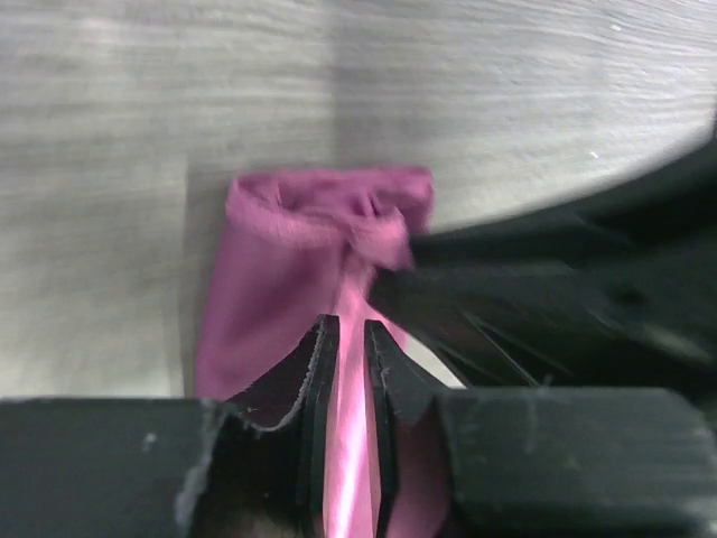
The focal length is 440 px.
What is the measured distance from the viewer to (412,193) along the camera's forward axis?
15.2 cm

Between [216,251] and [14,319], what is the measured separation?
5.3 cm

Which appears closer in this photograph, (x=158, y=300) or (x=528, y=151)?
(x=158, y=300)

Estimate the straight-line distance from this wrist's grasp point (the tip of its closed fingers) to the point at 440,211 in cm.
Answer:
7.0

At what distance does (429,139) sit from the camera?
171 mm

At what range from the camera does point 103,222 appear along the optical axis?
11.4 centimetres

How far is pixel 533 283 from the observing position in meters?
0.107

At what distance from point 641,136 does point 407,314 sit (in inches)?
9.37

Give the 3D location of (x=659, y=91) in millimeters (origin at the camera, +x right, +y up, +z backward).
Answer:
(186, 112, -270)

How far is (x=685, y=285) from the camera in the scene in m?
0.081

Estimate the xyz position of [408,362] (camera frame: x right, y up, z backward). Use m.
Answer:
(0.011, -0.021, -0.101)

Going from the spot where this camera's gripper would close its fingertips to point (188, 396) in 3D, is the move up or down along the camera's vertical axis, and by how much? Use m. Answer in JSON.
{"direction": "down", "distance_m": 0.023}

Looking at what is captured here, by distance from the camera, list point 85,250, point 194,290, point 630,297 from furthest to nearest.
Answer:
point 194,290
point 85,250
point 630,297

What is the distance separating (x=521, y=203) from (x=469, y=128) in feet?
0.195

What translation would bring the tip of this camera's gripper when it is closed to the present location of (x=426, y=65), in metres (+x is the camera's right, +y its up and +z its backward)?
(0.027, 0.093, -0.009)

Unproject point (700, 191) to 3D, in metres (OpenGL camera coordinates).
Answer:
(0.077, 0.018, -0.098)

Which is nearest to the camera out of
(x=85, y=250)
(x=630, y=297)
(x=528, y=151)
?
(x=630, y=297)

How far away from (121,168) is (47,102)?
20 mm

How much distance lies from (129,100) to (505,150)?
0.156 meters

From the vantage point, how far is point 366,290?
0.145 m

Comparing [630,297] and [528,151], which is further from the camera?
[528,151]

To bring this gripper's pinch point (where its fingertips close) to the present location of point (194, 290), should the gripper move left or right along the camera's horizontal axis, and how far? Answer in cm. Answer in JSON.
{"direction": "left", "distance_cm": 4.7}

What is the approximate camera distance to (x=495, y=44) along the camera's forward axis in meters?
0.175

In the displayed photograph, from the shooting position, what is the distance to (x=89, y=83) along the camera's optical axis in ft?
0.335

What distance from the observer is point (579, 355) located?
102 mm

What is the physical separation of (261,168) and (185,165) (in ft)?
0.074

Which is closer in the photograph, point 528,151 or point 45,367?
point 45,367
